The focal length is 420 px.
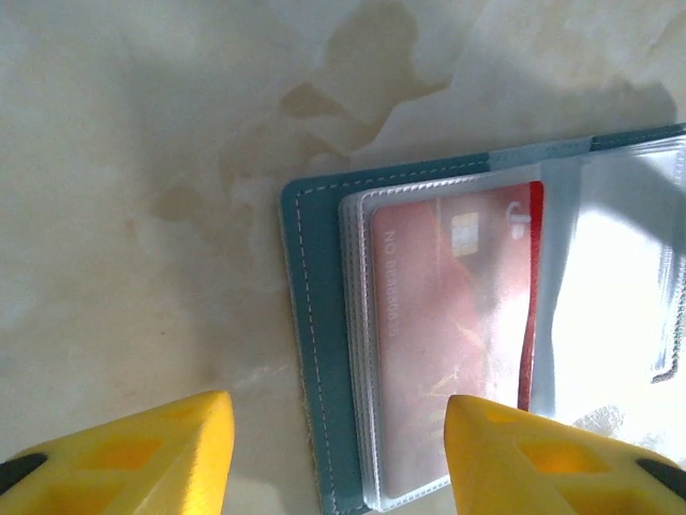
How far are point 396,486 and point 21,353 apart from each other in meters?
0.103

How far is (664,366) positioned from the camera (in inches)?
7.23

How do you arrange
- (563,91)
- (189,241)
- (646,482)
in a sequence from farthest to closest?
1. (563,91)
2. (189,241)
3. (646,482)

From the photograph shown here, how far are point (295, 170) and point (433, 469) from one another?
97 mm

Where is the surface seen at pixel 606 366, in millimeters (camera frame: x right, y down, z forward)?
(106, 41, 163)

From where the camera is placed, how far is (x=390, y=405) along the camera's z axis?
11.6 centimetres

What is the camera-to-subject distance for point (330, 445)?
0.119 metres

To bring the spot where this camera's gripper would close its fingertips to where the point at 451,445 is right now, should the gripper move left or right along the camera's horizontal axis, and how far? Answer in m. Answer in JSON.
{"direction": "right", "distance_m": 0.024}

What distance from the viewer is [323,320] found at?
109 mm

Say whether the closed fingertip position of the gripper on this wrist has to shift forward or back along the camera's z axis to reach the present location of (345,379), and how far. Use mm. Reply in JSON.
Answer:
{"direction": "forward", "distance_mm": 22}

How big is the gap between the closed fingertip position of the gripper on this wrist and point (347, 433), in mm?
31

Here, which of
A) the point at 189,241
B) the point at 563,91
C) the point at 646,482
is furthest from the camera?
the point at 563,91

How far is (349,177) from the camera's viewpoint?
0.344 ft

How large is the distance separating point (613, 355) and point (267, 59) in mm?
164

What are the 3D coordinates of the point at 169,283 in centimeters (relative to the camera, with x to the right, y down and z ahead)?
(-3.7, 0.5, 9.5)

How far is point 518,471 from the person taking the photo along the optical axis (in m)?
0.061

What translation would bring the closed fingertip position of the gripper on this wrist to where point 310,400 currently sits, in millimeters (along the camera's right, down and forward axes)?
(-8, 3, 20)

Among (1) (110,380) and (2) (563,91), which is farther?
(2) (563,91)

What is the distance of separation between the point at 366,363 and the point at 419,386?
1.8 cm

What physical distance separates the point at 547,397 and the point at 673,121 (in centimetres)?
10.8

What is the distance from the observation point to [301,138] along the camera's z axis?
9.8 centimetres

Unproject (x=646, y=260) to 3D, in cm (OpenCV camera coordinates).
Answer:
(11.5, 0.0, 15.4)

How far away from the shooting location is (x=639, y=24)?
0.132 m

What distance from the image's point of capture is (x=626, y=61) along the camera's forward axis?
13.3cm

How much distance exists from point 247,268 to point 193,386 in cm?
3.2

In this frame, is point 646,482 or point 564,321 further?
point 564,321
